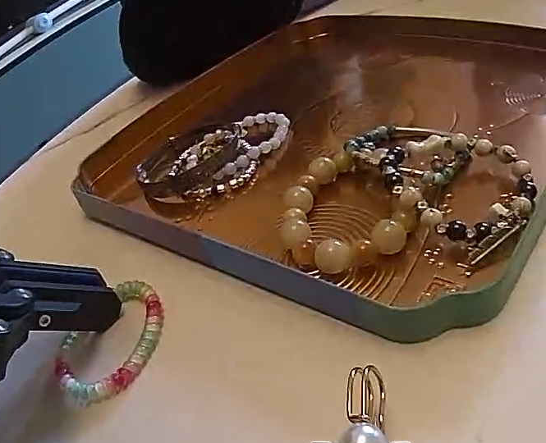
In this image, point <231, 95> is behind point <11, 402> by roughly 167 millimeters.
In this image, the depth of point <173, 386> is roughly 173 millimeters.
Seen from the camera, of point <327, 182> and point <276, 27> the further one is point <276, 27>.
